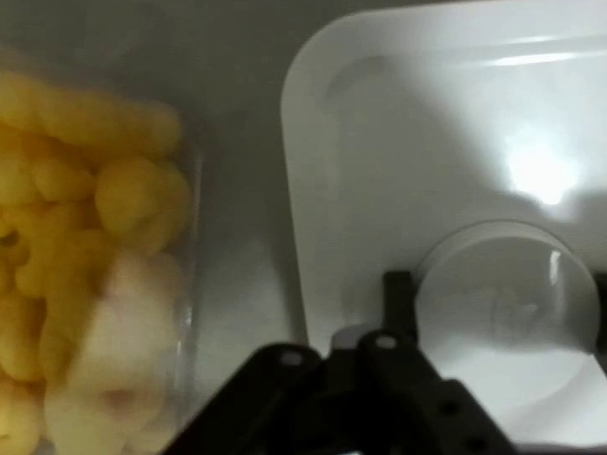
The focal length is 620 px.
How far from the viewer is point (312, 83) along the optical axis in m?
0.16

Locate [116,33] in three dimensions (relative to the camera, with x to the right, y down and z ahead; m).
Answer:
(-0.062, -0.065, 0.221)

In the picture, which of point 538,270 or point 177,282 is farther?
point 177,282

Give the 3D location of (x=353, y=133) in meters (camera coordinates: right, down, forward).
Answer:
(0.013, -0.025, 0.160)

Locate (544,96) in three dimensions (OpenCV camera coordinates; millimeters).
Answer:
(62, -34, 151)

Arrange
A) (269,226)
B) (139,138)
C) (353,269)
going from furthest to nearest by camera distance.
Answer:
(269,226), (139,138), (353,269)

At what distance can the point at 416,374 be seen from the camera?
0.11 m

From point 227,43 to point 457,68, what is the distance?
9.4 centimetres

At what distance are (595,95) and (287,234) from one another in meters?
0.12

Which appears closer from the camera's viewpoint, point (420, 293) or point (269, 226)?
point (420, 293)

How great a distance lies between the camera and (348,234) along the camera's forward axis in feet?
0.55

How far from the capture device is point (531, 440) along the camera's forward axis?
0.17 meters

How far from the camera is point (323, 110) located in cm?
15.9

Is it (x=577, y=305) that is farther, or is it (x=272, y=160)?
(x=272, y=160)

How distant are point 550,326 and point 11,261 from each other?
164 mm

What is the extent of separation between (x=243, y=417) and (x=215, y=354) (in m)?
0.14

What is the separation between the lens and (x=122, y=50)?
222mm

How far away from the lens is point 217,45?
0.718 feet

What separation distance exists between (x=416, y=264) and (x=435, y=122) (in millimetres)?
39

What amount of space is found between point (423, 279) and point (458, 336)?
1.8 centimetres

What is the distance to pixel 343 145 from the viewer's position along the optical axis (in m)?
0.16

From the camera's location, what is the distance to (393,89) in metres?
0.16

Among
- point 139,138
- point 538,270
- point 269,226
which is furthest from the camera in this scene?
point 269,226
